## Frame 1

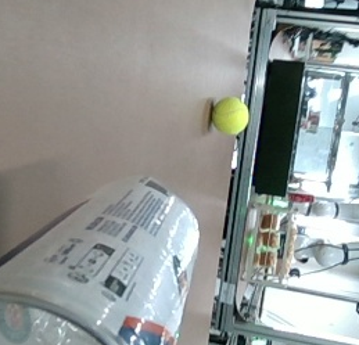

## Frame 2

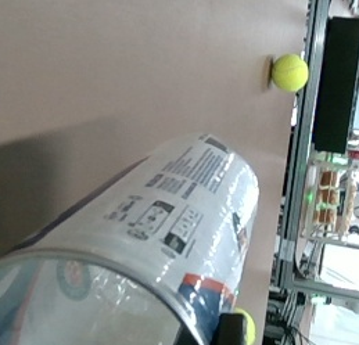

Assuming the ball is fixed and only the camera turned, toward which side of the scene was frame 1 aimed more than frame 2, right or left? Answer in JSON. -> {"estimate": "right"}
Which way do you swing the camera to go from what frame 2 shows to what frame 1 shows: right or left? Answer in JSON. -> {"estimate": "right"}
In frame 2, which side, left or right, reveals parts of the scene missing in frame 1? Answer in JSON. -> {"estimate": "left"}
